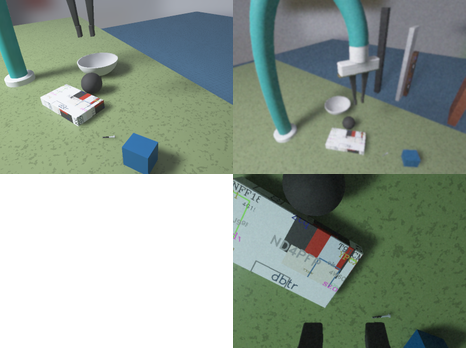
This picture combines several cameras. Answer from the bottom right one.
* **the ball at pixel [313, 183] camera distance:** 18 centimeters.
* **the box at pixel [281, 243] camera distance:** 23 centimeters.
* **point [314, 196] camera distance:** 19 centimeters.
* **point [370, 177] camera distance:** 23 centimeters.
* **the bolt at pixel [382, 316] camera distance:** 30 centimeters.
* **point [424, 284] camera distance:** 29 centimeters.
